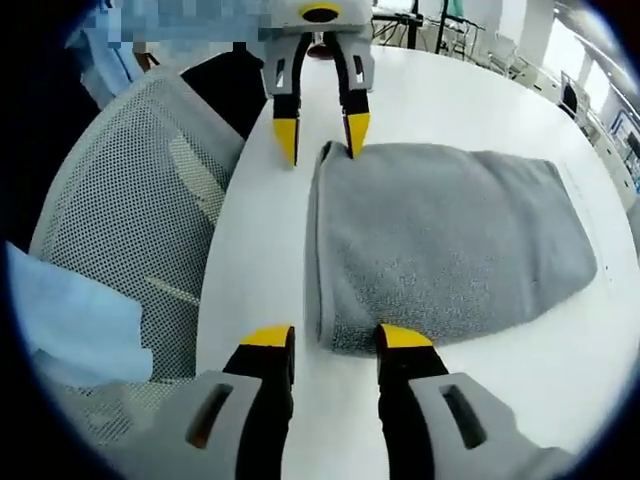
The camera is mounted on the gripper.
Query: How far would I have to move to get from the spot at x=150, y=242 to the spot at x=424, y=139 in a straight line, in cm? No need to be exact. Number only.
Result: 31
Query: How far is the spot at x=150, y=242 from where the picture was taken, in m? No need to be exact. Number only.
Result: 0.14
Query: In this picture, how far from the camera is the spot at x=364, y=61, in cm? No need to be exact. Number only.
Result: 13
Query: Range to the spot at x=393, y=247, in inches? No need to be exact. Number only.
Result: 6
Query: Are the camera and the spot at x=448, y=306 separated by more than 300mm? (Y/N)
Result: N
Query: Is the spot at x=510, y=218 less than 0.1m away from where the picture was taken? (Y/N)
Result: N
